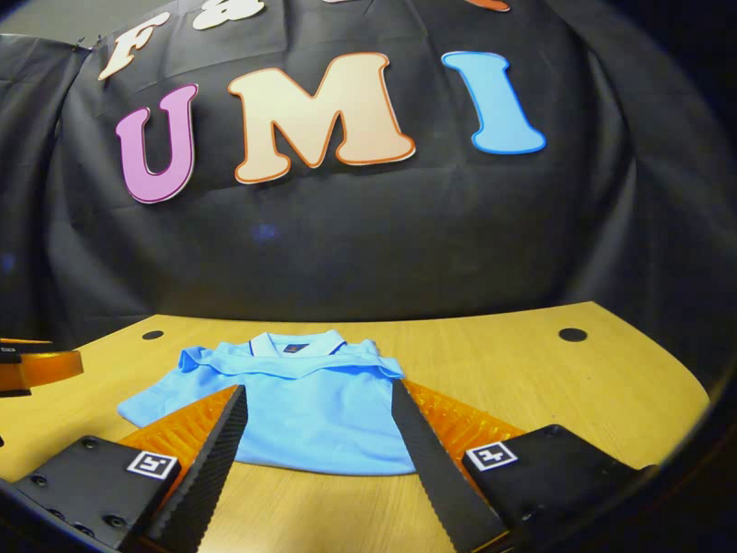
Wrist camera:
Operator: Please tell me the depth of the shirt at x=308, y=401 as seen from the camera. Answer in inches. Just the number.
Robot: 13.1
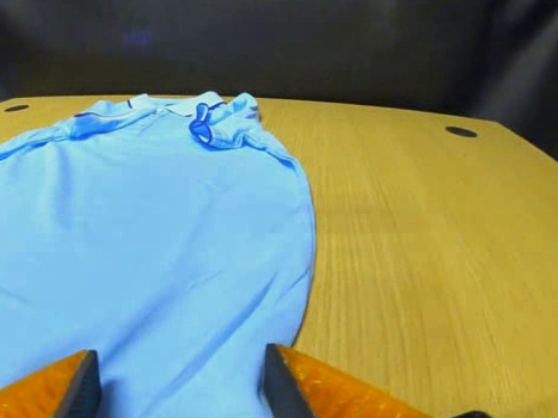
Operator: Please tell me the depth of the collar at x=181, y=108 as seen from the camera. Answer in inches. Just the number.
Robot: 23.1
